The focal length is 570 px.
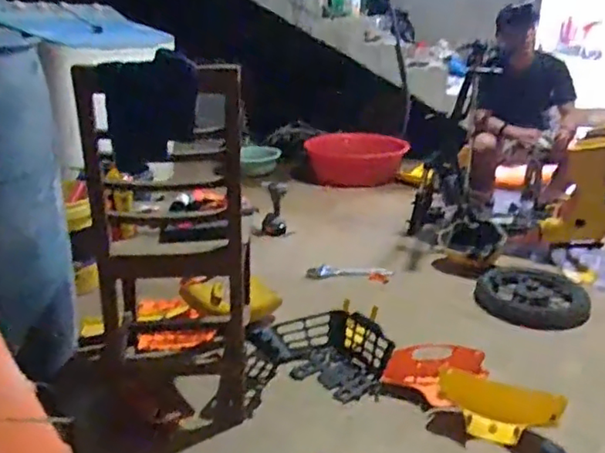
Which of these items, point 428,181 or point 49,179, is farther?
point 428,181

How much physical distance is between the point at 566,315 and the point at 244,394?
1068 mm

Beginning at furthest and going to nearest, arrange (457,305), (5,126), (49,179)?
(457,305), (49,179), (5,126)

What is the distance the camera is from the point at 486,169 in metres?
2.755

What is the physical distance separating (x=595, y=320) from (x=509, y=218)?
0.653 meters

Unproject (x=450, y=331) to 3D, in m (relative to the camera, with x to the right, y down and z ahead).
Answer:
(0.452, 0.322, 1.752)

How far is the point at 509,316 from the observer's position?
1879mm

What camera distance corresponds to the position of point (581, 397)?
1466 mm

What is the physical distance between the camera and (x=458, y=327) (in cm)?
178.2

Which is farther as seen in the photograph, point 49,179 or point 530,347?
point 530,347

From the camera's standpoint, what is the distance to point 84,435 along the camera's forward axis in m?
1.317

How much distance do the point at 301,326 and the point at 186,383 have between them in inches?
15.50

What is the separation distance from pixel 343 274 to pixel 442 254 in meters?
0.429

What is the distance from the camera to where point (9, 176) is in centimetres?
133.0

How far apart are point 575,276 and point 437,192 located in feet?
2.101

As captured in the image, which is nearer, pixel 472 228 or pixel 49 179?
pixel 49 179

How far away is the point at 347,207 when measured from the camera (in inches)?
100.65

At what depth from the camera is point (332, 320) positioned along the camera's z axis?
5.709 ft

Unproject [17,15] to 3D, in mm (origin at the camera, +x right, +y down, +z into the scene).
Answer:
(-1164, -865, 2338)

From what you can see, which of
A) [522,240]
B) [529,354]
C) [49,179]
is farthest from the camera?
[522,240]

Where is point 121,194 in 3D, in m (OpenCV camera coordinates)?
(-0.416, -0.074, 1.315)

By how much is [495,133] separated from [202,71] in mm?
1856

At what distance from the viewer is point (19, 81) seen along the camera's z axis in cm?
131.1
